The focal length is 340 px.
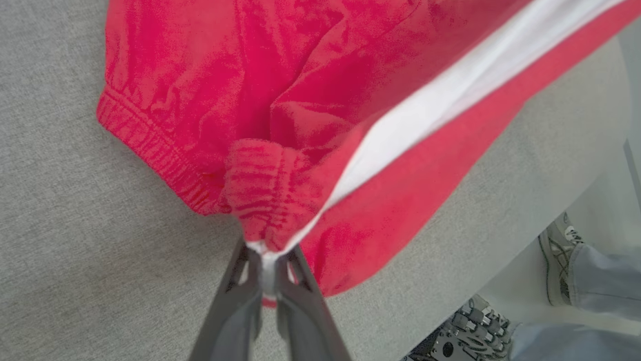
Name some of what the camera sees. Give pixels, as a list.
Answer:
- elastic waistband (262,201)

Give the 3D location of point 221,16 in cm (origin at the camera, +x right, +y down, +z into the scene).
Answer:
(-5.8, -9.6, 20.0)

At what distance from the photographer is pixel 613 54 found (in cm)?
49.7

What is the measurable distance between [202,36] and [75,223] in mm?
123

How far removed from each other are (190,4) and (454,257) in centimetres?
27.4

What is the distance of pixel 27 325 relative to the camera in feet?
0.450

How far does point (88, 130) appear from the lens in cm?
16.4

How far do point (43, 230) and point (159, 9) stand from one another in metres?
0.133

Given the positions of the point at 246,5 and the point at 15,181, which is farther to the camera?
the point at 246,5

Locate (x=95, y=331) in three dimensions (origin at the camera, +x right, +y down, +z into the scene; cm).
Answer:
(-11.5, 7.7, 15.2)

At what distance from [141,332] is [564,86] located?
0.500 meters

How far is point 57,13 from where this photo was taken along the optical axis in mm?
167

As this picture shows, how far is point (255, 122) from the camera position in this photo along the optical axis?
19.7cm

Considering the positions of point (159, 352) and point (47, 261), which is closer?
point (47, 261)

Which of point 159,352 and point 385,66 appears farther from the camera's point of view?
point 385,66

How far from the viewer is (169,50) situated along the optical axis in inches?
7.17

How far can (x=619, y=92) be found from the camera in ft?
1.632

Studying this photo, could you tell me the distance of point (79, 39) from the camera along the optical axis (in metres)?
0.170
